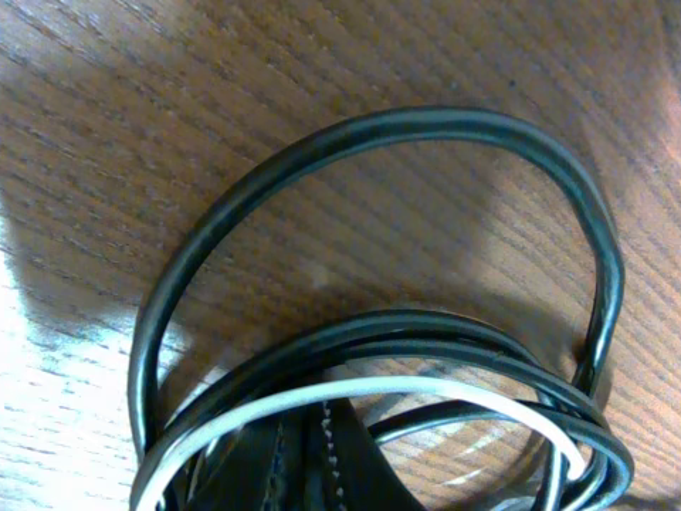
The surface at (629, 88) is how far from the camera? Report lengths in mm. A rough figure will do.
Approximately 82 millimetres.
Depth estimate for the surface at (155, 295), please. Report lengths in mm. A rough figure will do.
Roughly 72 millimetres from the viewpoint.
Camera distance of the surface at (392, 408)? Report lengths in mm. A rough figure will do.
About 103 millimetres from the camera.
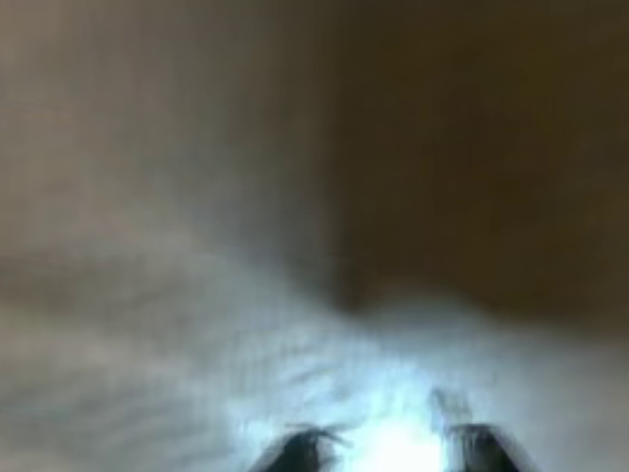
The surface at (297, 78) is how far from the camera? Report lengths in mm. A rough figure will do.
Approximately 123 millimetres.
Depth estimate for the surface at (181, 307), please. Report lengths in mm. A rough figure will do.
Roughly 134 millimetres from the viewpoint.
Camera distance of the surface at (398, 136)? Report lengths in mm. A rough figure will do.
About 121 millimetres from the camera.
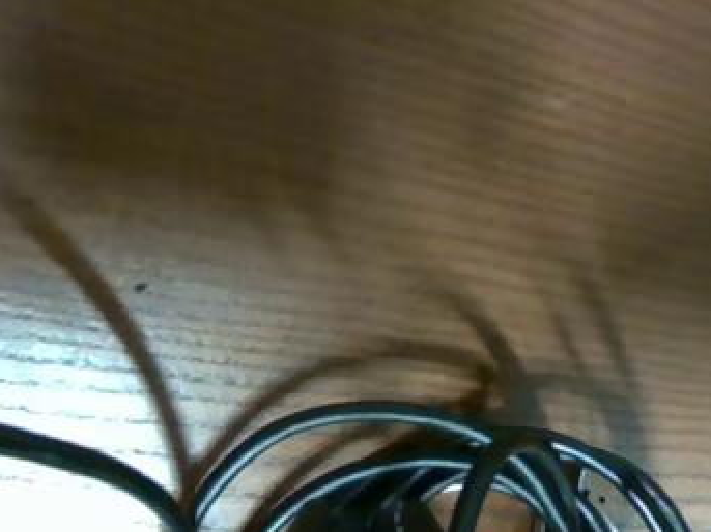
The surface at (330, 280) is how far from the camera? Report lengths in mm. A rough figure will do.
Approximately 149 millimetres.
Depth estimate for the surface at (589, 92), please. Report lengths in mm. A rough figure will do.
Roughly 161 millimetres from the viewpoint.
Camera distance of the surface at (658, 191)? Report lengths in mm. A rough figure will do.
About 175 millimetres from the camera.
